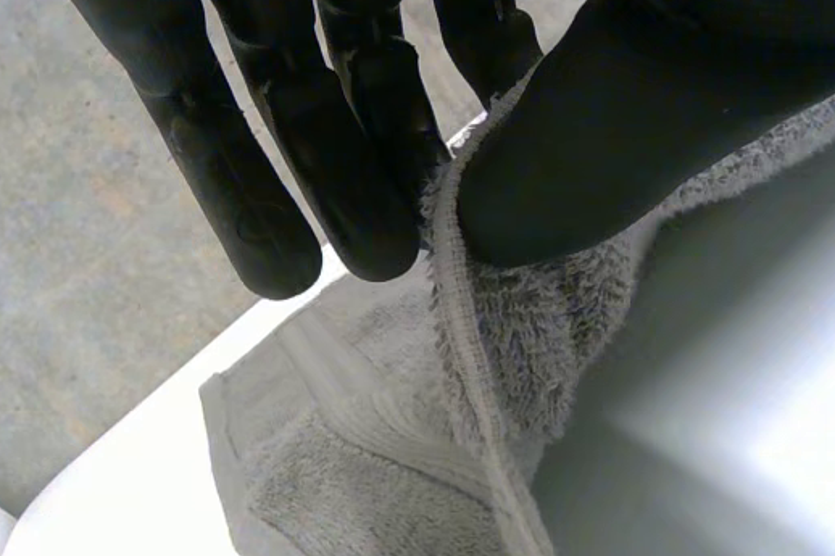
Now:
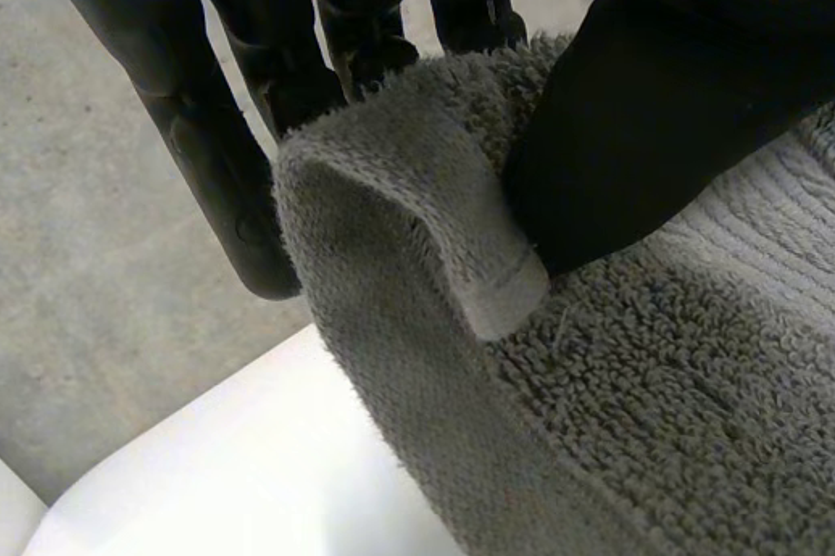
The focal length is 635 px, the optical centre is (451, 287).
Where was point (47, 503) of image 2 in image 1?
[15, 516]
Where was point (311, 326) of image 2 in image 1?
[230, 329]
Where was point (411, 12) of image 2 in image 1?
hidden
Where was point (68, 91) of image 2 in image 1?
out of view
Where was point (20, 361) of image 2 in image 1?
out of view
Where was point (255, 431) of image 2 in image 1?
[181, 424]
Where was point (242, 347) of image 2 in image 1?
[168, 359]
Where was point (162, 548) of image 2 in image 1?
[114, 522]
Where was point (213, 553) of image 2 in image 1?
[152, 514]
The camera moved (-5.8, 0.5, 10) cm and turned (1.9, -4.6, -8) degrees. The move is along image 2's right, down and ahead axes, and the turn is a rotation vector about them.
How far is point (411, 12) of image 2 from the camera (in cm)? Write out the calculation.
In image 1: hidden, so can't triangulate
Estimated depth ≈ 49.1 cm
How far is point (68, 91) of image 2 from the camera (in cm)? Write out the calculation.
In image 1: out of view, so can't triangulate
Estimated depth ≈ 43.7 cm
